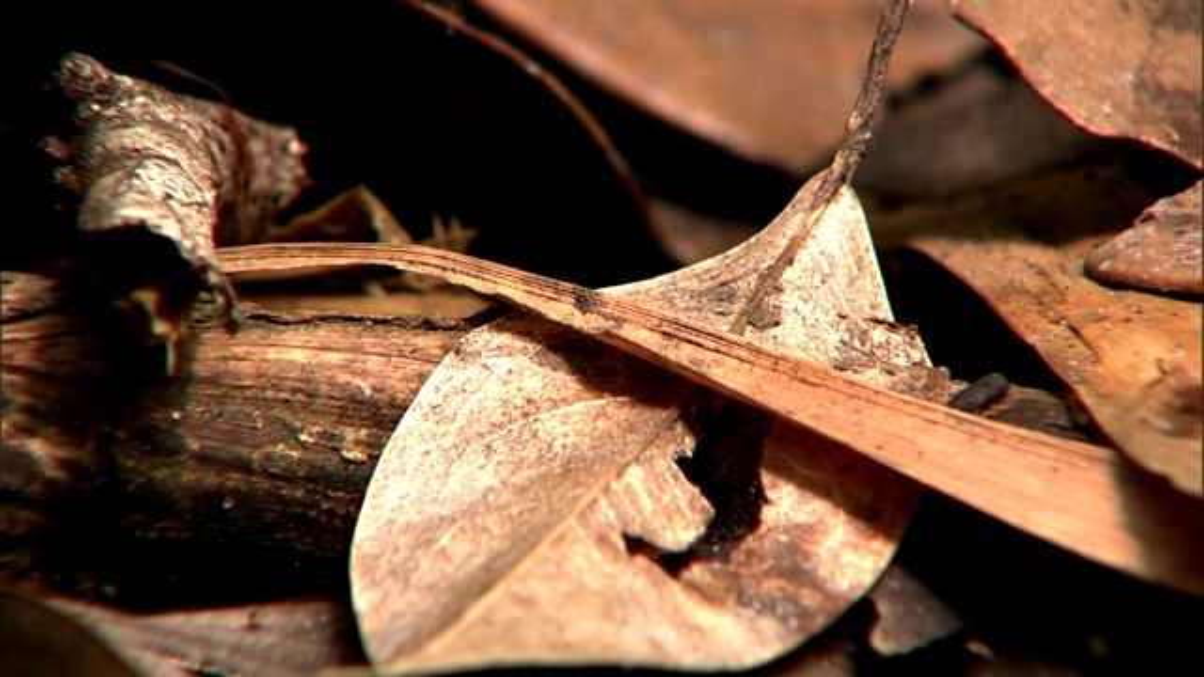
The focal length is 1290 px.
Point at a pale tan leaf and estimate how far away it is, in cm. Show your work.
Position in the image: (612, 476)
Edges: (358, 606), (922, 352)
Apparent size = √((922 − 358)² + (606 − 352)²) = 619 px
Actual size ≈ 4.5 cm
Distance from the camera = focal length × actual size ÷ apparent size = 1290 × 4.5 ÷ 619 = 9.4 cm
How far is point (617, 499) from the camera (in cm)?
9.3
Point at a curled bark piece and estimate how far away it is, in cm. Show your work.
Position in the image: (168, 188)
Edges: (89, 57), (232, 320)
Apparent size = √((232 − 89)² + (320 − 57)²) = 299 px
Actual size ≈ 2.6 cm
Distance from the camera = focal length × actual size ÷ apparent size = 1290 × 2.6 ÷ 299 = 11.2 cm
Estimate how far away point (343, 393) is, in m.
0.102
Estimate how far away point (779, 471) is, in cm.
9.7
